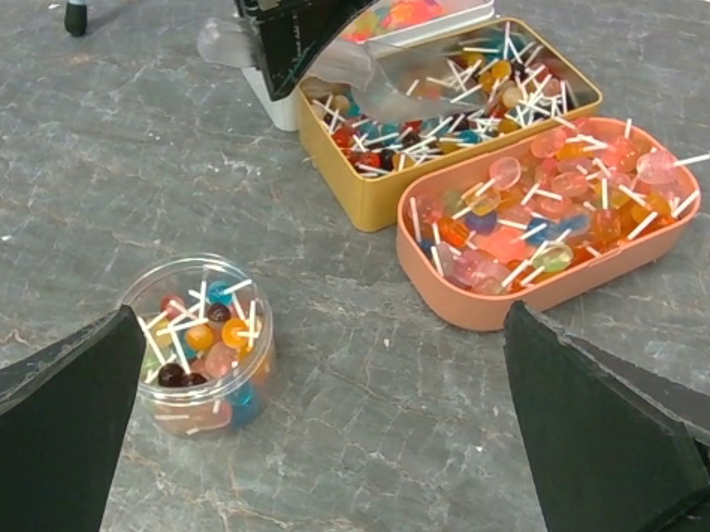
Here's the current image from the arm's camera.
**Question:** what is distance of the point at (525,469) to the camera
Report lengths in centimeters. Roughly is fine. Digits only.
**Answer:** 34

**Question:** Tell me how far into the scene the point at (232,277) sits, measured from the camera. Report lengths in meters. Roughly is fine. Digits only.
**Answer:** 0.35

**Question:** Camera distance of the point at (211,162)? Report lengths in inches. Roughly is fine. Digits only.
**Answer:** 19

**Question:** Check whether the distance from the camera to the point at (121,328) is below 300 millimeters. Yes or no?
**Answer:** Yes.

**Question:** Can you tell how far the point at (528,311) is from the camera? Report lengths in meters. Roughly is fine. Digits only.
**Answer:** 0.14

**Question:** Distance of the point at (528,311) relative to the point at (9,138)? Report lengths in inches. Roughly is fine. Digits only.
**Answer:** 19

